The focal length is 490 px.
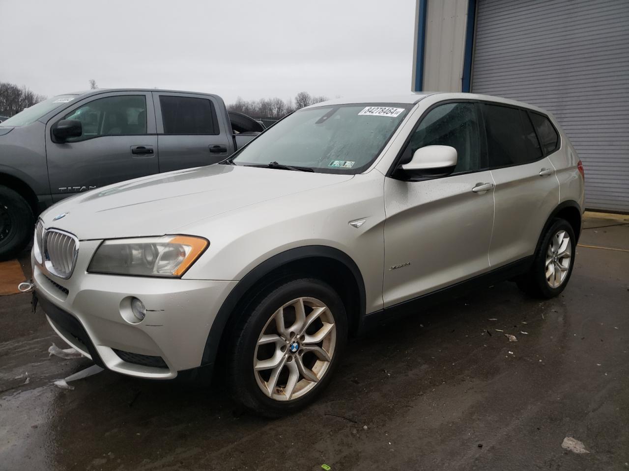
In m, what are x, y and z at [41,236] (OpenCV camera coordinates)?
(-1.46, 0.00, 2.63)

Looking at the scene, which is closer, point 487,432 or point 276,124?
point 487,432

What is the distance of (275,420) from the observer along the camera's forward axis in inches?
98.0

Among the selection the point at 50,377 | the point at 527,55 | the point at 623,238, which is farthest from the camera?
the point at 527,55

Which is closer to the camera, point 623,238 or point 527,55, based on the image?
point 623,238

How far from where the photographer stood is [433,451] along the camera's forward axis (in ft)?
7.43

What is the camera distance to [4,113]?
1909 cm

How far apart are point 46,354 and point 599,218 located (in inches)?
345

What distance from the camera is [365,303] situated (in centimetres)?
271

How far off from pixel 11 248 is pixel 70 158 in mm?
1125

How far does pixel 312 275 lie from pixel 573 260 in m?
3.05

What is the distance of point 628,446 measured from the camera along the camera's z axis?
2311 millimetres

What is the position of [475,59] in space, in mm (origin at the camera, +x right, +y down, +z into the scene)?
(3492, -3823, 10633)

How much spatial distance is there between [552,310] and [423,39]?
335 inches

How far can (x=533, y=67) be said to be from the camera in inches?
384

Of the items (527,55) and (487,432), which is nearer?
(487,432)

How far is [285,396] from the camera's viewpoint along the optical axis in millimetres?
2459

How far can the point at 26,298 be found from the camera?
4.12 meters

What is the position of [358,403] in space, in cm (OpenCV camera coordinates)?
(24, 91, 265)

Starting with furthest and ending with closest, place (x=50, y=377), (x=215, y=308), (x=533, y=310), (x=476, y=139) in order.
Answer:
(x=533, y=310), (x=476, y=139), (x=50, y=377), (x=215, y=308)

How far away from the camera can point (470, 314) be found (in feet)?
13.2

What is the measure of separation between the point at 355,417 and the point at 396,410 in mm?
239

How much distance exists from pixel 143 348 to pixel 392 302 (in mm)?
1409
